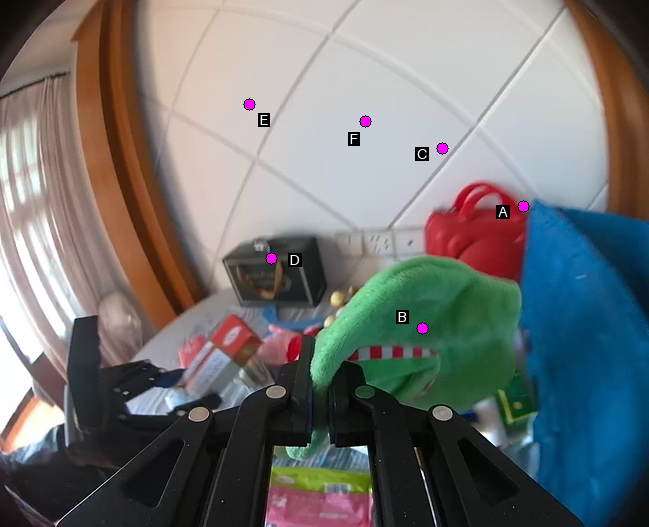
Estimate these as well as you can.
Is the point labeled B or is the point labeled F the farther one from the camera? The point labeled F
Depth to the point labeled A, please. 46.7 cm
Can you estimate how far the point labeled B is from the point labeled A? 64.0 cm
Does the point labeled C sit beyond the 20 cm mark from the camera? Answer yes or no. Yes
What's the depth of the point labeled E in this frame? 56.8 cm
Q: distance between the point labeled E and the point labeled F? 33.3 cm
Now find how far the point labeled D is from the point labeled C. 52.2 cm
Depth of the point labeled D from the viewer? 66.1 cm
